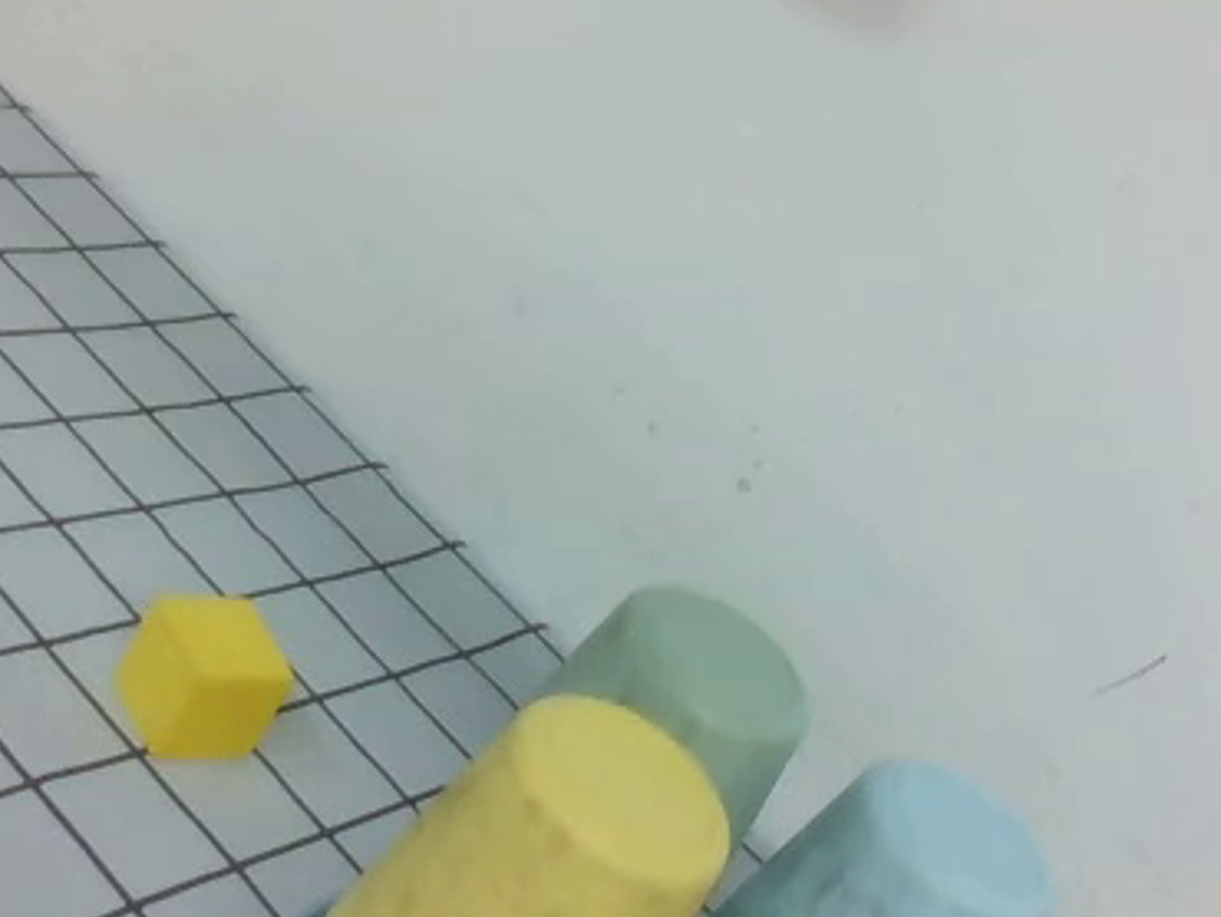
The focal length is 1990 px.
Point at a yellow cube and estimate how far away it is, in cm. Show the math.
Location: (206, 671)
Edges: (117, 677), (292, 677)
Span in the image = 292 - 117 = 175 px
Physical span ≈ 4.9 cm
Distance from the camera = focal length × physical span / span in the image = 1990 × 4.9 / 175 = 55.7 cm
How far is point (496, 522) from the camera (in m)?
0.68
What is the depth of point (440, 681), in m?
0.63
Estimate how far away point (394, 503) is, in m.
0.69
